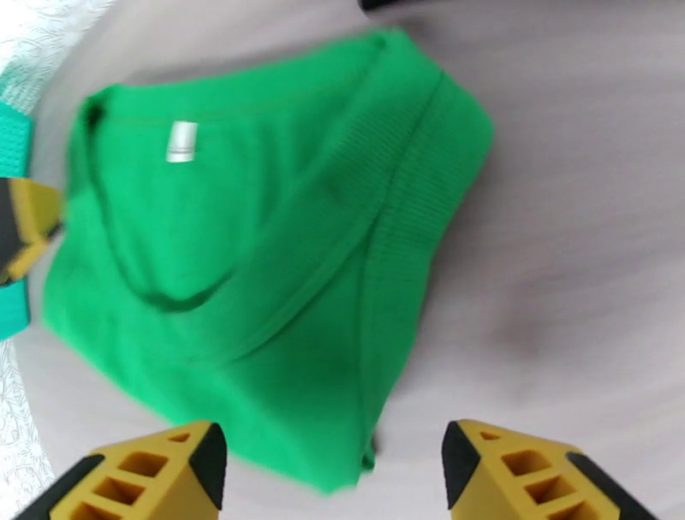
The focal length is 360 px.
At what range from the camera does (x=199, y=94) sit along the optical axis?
0.459ft

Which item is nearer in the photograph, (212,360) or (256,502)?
(212,360)

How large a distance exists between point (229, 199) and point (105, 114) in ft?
0.42

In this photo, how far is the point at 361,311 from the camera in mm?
114

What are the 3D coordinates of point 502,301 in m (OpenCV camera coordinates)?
(0.056, 0.013, 0.114)

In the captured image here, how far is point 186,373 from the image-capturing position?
0.15 metres

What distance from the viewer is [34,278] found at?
0.957 ft

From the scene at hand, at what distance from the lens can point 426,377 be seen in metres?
0.12

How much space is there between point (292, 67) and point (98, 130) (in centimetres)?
14.7

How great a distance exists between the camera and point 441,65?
0.12 m

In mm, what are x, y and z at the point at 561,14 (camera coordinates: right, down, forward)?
(91, -102, 93)

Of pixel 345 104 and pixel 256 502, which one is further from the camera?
pixel 256 502

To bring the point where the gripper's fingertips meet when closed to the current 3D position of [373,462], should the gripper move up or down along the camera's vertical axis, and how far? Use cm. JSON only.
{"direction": "down", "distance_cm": 3.4}

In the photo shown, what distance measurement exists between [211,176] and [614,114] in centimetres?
16.3

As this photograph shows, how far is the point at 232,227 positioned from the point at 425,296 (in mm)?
78

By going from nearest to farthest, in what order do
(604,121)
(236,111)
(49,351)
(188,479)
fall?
(188,479)
(604,121)
(236,111)
(49,351)

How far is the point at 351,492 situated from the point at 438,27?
20.3cm

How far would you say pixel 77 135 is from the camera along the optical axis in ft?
0.59

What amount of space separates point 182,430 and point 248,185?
0.298 feet

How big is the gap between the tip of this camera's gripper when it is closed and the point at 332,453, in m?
0.04

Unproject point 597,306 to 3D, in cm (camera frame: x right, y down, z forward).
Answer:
(9.0, 1.5, 9.9)

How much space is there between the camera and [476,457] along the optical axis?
0.07m

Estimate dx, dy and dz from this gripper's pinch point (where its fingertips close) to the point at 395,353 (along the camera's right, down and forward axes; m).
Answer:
(0.017, -0.019, 0.028)

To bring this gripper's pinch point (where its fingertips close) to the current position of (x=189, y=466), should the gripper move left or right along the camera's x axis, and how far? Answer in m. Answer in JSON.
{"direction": "left", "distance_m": 0.035}

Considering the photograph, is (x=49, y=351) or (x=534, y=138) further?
(x=49, y=351)

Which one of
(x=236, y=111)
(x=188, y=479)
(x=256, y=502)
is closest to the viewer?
(x=188, y=479)

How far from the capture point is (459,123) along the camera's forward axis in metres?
0.10
